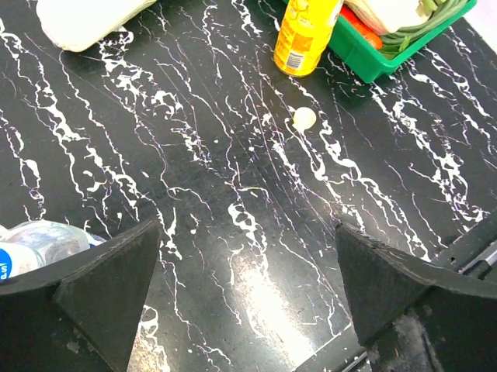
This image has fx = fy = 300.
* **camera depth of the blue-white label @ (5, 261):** 15.7 centimetres
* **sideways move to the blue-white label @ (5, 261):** left 12.6 centimetres
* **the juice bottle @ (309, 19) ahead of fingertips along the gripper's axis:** 31.4 centimetres
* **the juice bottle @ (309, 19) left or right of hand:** right
